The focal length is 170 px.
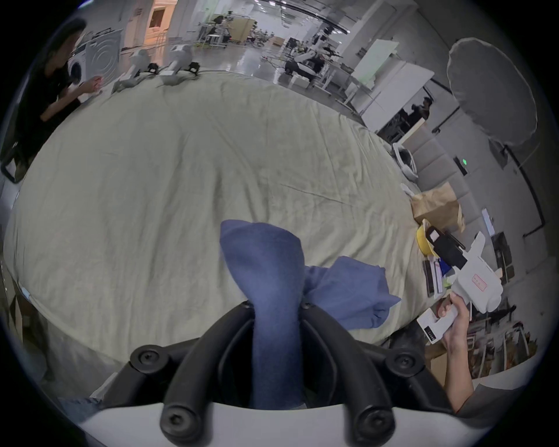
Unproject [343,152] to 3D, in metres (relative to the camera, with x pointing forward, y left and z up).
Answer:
(0.529, -0.227, 0.258)

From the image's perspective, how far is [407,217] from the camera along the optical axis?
1.835 ft

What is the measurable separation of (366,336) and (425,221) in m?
0.608

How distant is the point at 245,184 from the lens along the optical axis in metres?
0.298

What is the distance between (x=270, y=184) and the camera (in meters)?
0.322

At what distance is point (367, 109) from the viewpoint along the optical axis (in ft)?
8.345

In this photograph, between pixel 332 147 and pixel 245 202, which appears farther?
pixel 332 147

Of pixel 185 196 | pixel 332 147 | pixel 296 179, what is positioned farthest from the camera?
pixel 332 147

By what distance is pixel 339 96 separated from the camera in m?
3.241

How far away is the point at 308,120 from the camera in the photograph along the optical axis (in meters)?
0.545

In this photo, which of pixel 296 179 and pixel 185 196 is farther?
pixel 296 179

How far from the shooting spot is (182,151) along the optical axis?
0.272m

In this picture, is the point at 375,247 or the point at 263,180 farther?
the point at 375,247

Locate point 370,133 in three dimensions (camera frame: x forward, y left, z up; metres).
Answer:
(0.866, -0.592, 0.591)

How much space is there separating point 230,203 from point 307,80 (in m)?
3.502

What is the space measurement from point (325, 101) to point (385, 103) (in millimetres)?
1141

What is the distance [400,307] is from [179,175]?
23.92 inches

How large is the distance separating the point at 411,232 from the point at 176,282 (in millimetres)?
752

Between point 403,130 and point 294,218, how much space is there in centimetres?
421.9

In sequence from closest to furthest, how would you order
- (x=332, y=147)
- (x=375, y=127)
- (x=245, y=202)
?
(x=245, y=202)
(x=332, y=147)
(x=375, y=127)

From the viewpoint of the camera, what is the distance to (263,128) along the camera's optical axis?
1.322 feet

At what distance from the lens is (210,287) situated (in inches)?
8.05

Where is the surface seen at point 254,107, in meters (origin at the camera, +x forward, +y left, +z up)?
(0.447, 0.082, 0.378)
